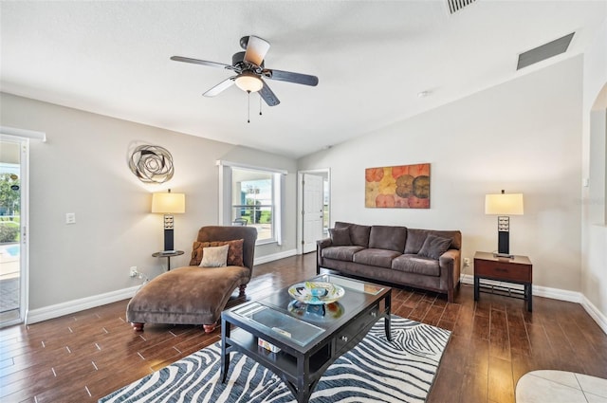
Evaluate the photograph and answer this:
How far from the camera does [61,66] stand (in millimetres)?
2252

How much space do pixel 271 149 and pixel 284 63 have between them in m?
2.80

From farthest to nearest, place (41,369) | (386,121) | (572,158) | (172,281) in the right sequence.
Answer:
(386,121)
(572,158)
(172,281)
(41,369)

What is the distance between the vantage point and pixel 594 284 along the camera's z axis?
9.37 feet

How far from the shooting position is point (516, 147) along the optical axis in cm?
365

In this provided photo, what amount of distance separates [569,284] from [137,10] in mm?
5384

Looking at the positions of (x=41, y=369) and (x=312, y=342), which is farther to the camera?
(x=41, y=369)

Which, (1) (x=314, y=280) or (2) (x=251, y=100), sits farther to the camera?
(2) (x=251, y=100)

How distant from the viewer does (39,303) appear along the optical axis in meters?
2.75

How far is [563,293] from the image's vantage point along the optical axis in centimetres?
335

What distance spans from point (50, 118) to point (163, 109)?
3.66ft

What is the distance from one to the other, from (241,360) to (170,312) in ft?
3.00

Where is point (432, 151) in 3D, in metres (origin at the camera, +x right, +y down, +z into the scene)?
(2.18, -0.85, 4.35)

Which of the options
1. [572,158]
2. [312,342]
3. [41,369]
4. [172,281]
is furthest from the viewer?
[572,158]

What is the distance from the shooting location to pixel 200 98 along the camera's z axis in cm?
302

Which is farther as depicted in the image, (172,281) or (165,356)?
(172,281)

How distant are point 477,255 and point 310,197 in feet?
12.3

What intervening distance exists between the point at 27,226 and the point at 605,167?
6215 mm

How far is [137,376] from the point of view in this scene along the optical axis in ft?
6.22

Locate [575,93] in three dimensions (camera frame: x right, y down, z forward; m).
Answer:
(3.46, -1.37, 3.28)

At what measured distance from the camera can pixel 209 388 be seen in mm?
1783

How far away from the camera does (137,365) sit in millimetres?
2025

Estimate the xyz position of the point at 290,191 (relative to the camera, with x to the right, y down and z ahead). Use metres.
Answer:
(-0.30, -0.24, 6.01)
